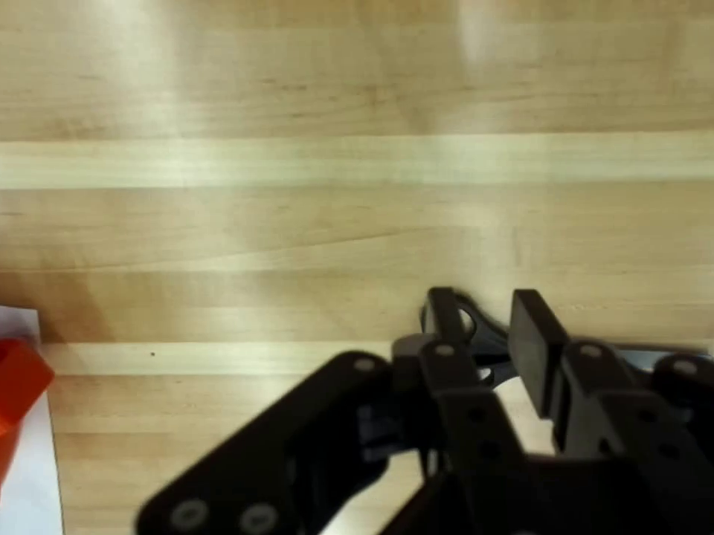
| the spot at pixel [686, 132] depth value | 27 cm. |
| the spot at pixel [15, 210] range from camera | 32 cm. |
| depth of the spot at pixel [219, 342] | 36 cm. |
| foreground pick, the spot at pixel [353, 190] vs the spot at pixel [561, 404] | The spot at pixel [561, 404]. |
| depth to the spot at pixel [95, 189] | 31 cm. |
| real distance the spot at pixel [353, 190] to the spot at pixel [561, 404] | 19 cm. |
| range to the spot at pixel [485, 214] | 30 cm. |
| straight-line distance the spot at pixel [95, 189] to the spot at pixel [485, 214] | 22 cm. |
